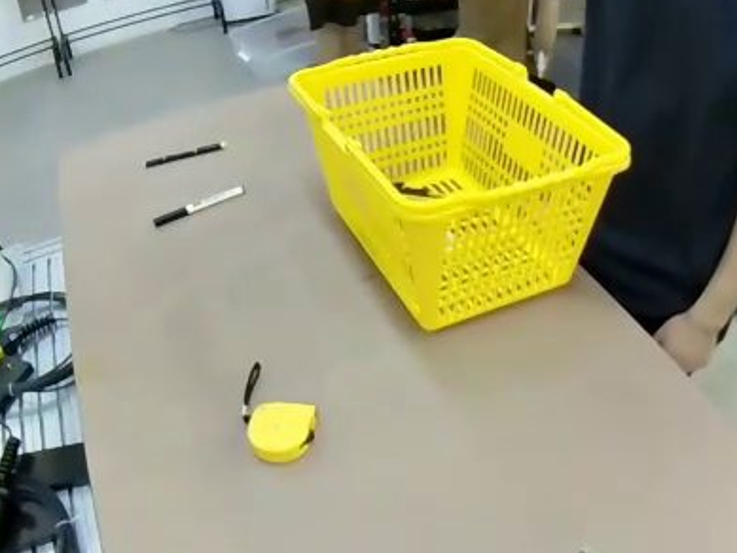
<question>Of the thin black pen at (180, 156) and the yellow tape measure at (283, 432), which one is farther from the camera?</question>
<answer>The thin black pen</answer>
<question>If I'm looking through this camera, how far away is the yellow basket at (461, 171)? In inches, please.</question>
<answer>37.4 in</answer>
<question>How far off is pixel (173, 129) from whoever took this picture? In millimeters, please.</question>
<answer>1162 mm</answer>
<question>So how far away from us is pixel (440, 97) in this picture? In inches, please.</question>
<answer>35.7 in</answer>
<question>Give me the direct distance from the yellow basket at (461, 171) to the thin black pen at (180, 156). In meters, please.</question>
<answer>0.451 m</answer>
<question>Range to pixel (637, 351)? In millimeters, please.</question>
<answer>694 mm</answer>
